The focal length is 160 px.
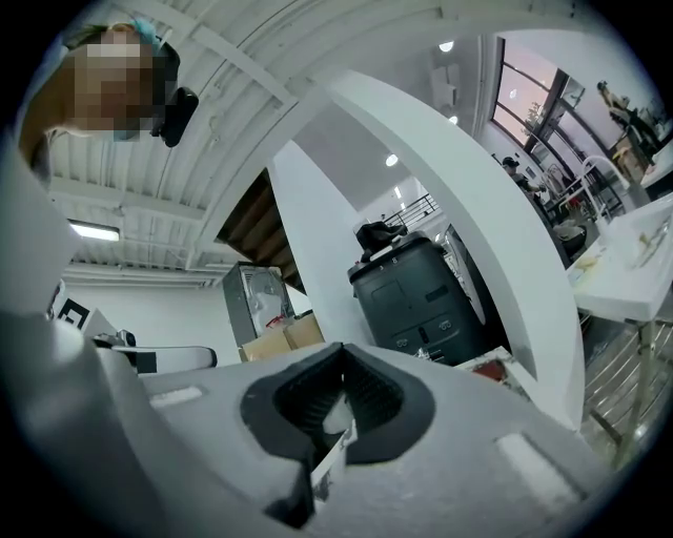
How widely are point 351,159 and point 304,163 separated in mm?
3240

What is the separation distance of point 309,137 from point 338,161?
1.179 meters

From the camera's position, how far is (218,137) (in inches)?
40.71

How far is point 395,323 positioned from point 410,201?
6599 millimetres

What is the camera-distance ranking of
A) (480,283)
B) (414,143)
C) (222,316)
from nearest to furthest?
(414,143), (480,283), (222,316)

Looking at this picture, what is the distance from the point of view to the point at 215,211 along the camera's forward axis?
152.5 centimetres

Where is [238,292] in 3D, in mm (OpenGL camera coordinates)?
(-1073, -281, -1491)

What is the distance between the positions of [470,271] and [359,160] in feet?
17.452

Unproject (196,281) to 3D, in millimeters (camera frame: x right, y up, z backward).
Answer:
(-2627, -278, -2311)

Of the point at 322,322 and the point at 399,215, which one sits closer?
the point at 322,322

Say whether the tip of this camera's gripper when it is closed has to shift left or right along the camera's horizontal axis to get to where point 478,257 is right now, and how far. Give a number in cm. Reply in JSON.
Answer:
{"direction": "right", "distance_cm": 53.2}

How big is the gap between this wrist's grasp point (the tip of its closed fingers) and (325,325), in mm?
842

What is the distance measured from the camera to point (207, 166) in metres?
1.231

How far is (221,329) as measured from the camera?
2.482 meters

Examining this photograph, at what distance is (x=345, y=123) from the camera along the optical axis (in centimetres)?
362.9

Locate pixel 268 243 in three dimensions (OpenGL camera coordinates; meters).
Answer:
(-1.094, 0.343, -2.288)

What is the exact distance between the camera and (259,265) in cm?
175.3

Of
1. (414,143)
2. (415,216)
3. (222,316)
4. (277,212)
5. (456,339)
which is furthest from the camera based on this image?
(415,216)

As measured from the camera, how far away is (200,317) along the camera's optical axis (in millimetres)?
2252

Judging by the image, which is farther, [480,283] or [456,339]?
[480,283]

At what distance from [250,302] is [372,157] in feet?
18.729

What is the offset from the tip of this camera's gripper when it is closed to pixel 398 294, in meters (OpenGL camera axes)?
(0.302, -0.097, -0.684)

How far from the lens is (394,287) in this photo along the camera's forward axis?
2.632 ft

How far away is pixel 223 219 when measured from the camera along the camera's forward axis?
66.12 inches

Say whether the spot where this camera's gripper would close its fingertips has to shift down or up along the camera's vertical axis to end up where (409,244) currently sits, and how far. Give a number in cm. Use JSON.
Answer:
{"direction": "up", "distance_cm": 16.5}

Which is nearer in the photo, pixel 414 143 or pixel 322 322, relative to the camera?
pixel 414 143

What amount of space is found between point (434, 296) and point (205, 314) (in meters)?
3.471
